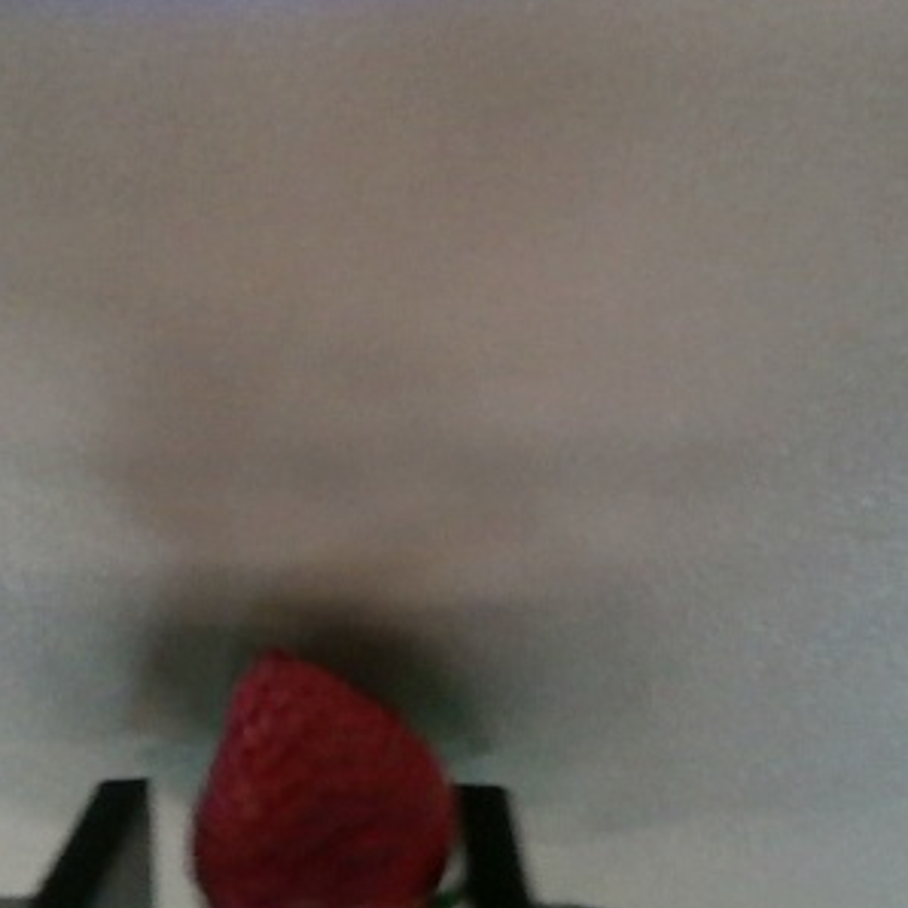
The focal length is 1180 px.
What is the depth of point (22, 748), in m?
0.157
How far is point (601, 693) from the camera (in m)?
0.144
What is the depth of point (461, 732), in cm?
15.1
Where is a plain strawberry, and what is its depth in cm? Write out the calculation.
Pixel: (321, 805)
Edges: (206, 784), (452, 866)
Size in the image = sqrt((452 - 206)^2 + (866 - 784)^2) = 259 px
Actual size ≈ 3.0 cm
Distance = focal length * actual size / size in the image = 1180 * 3.0 / 259 = 13.7 cm
